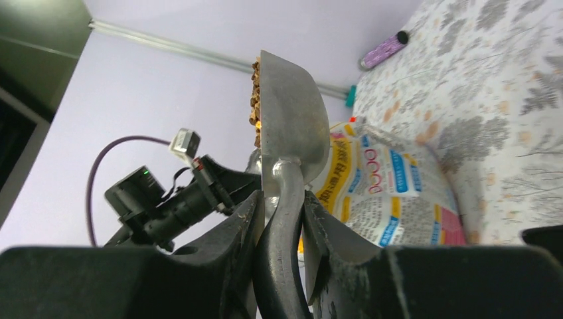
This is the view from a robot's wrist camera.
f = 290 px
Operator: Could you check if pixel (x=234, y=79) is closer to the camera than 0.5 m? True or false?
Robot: false
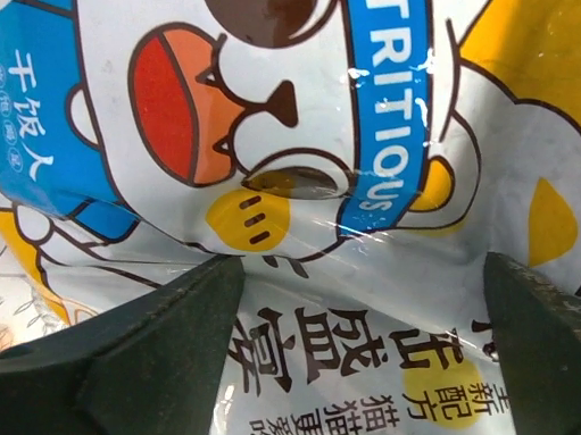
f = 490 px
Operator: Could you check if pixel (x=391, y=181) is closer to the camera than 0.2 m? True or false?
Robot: true
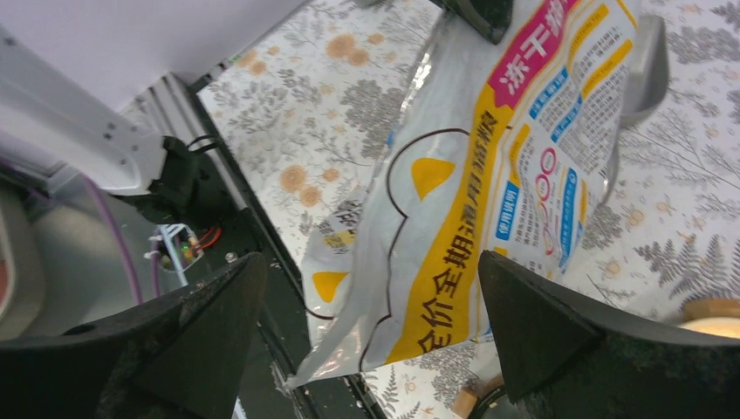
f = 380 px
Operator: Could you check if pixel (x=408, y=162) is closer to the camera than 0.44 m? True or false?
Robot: true
